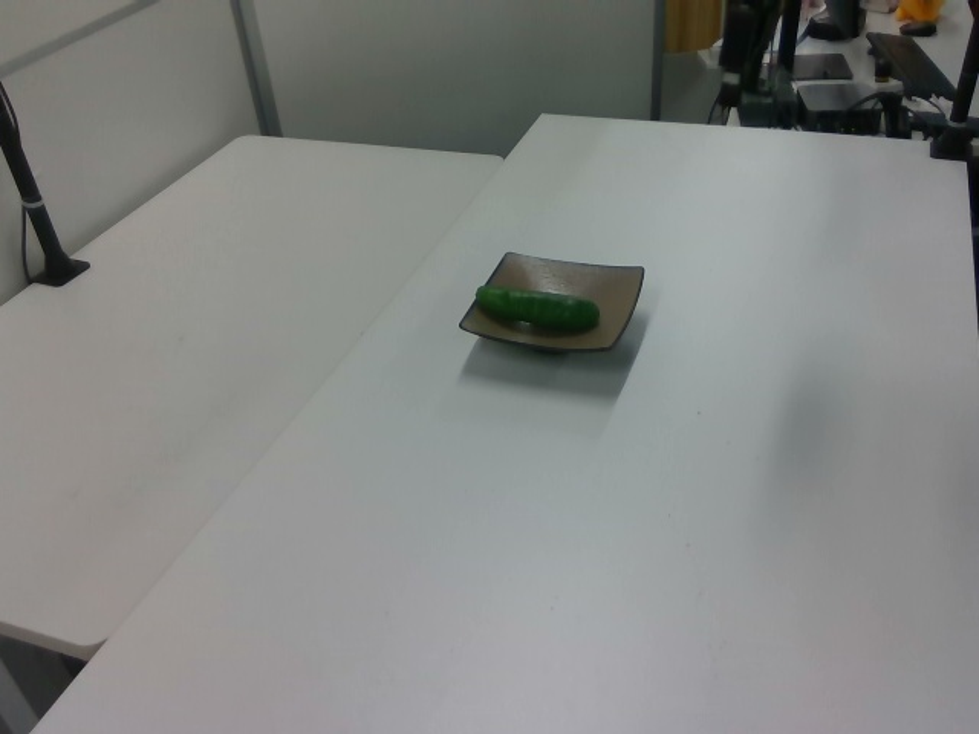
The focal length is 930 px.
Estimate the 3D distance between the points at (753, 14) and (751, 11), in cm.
0.5
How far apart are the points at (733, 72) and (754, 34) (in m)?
0.046
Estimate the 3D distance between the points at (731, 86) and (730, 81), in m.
0.005
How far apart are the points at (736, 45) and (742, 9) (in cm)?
4.8
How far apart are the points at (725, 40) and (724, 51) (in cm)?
1.0
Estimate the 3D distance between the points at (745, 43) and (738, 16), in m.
0.028
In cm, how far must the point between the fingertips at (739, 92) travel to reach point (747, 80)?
4.4
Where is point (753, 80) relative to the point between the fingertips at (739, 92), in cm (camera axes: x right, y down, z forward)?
2.4, -2.3, 3.0
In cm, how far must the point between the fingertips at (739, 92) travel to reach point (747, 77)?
4.4
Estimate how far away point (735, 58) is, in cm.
94.7
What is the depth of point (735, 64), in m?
0.948
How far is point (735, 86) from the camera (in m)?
0.975
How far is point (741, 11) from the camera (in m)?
0.926
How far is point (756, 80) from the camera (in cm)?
106.0
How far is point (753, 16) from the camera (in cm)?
92.3
